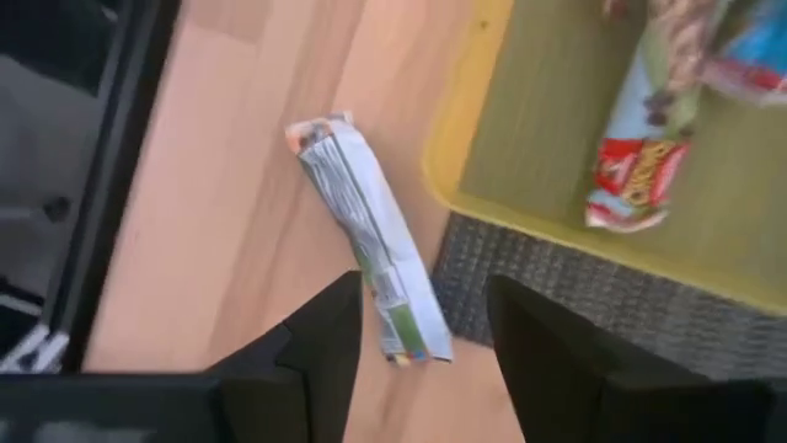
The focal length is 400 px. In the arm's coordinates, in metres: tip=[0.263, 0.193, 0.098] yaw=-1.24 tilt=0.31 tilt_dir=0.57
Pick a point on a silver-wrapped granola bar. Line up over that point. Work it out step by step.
Silver-wrapped granola bar: at (367, 234)
Spot straight below the gripper: (427, 241)
Offset right in the image ≈ -0.031 m
Offset up in the image ≈ 0.004 m
Image right, in the arm's axes = (cos(yaw), sin(yaw)) = (cos(-1.24), sin(-1.24)) = (0.325, -0.946)
Image up, in the arm's axes = (-sin(yaw), cos(yaw)) = (0.946, 0.325)
Move = offset right × image right + offset up × image up = -0.031 × (0.325, -0.946) + 0.004 × (0.946, 0.325) = (-0.006, 0.031) m
Target = tip + move = (0.263, 0.193) + (-0.006, 0.031) = (0.257, 0.224) m
Length of the move = √((-0.006)² + 0.031²) = 0.032 m
Lined up before moving (within 0.02 m)? 0.032 ≥ 0.02, so no
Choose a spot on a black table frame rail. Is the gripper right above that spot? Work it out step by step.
Black table frame rail: at (117, 172)
Spot straight below the gripper: (427, 241)
Offset right in the image ≈ -0.174 m
Offset up in the image ≈ 0.036 m
Image right, in the arm's axes = (cos(yaw), sin(yaw)) = (cos(-1.24), sin(-1.24)) = (0.325, -0.946)
Image up, in the arm's axes = (-sin(yaw), cos(yaw)) = (0.946, 0.325)
Move = offset right × image right + offset up × image up = -0.174 × (0.325, -0.946) + 0.036 × (0.946, 0.325) = (-0.022, 0.176) m
Target = tip + move = (0.263, 0.193) + (-0.022, 0.176) = (0.241, 0.369) m
Length of the move = √((-0.022)² + 0.176²) = 0.177 m
Lined up (within 0.02 m)? 0.177 ≥ 0.02, so no
